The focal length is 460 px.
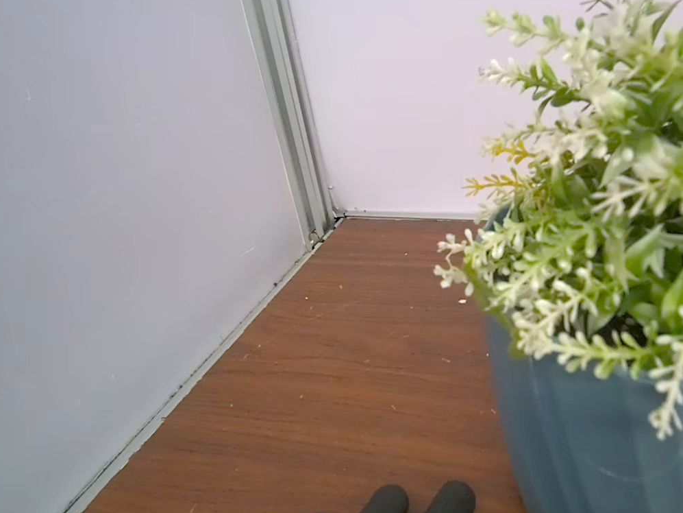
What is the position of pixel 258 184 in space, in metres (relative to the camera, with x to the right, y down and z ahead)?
(-0.076, -0.066, 0.495)

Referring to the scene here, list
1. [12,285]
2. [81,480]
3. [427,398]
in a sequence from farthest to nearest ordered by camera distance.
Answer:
1. [81,480]
2. [12,285]
3. [427,398]

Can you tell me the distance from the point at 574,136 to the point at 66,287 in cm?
32.4

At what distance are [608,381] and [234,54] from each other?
17.40 inches

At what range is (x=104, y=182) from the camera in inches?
14.10

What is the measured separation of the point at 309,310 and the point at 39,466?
0.188 meters

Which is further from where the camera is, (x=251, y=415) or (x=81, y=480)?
(x=81, y=480)

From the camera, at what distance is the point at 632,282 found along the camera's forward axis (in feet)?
0.324

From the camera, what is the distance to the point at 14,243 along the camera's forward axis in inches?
12.10

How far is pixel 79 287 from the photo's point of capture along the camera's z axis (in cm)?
34.3

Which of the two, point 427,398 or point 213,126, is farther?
point 213,126

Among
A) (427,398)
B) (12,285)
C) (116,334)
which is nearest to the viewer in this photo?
(427,398)

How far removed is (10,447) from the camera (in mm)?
302

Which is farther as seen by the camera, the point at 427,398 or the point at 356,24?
the point at 356,24

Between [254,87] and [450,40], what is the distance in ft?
0.643

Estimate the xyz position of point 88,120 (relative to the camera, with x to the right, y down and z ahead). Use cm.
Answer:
(-15.7, -8.1, 34.8)

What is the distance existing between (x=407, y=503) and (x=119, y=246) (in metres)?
0.265

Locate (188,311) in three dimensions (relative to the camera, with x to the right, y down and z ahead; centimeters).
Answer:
(-12.2, 4.5, 42.2)

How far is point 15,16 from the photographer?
1.011ft

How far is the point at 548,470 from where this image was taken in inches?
5.41

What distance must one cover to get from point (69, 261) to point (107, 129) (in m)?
0.088

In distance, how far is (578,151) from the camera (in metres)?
0.108

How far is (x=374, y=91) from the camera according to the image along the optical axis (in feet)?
1.629
